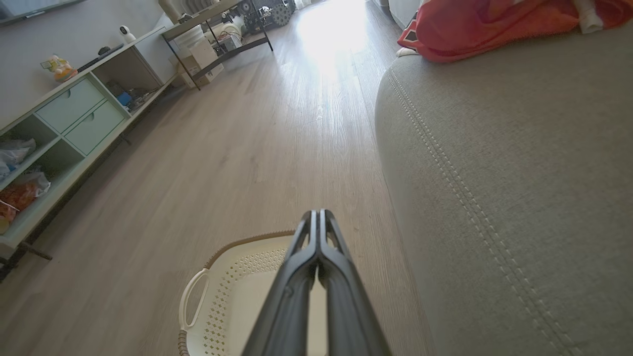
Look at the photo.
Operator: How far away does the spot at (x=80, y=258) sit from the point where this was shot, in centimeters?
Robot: 101.6 cm
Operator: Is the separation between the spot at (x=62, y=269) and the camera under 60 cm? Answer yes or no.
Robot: no
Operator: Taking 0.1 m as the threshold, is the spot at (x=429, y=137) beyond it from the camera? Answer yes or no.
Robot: yes
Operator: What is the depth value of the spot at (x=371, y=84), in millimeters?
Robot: 1116 mm
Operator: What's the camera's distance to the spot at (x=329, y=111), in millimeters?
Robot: 1078 mm
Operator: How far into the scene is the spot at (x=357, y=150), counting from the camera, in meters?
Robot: 0.823 m
